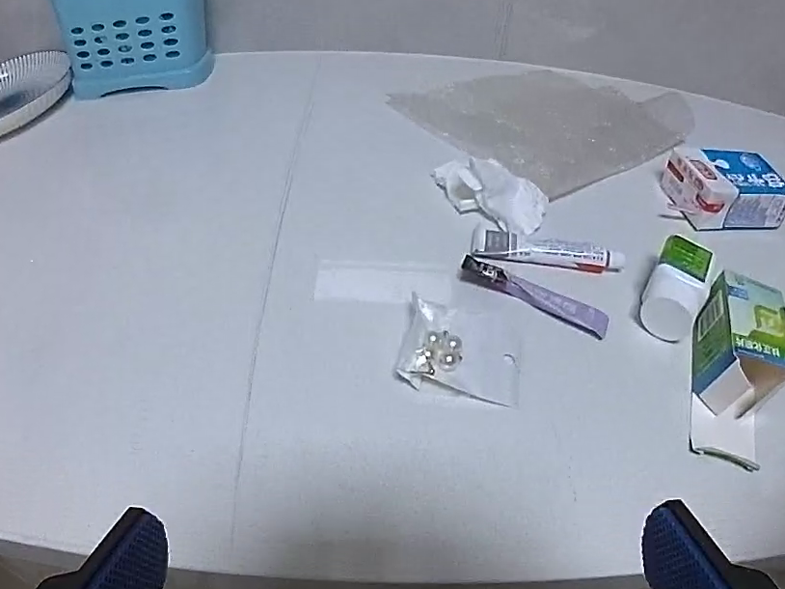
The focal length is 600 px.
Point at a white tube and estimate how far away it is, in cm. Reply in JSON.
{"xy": [490, 243], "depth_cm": 40.8}
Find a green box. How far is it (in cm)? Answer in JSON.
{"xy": [742, 335], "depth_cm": 31.3}
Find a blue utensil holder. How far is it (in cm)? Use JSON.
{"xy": [136, 35], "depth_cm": 48.8}
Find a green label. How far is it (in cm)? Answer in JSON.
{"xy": [683, 252], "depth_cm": 36.5}
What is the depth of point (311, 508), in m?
0.289
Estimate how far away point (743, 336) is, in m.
0.312
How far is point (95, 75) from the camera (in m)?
0.515
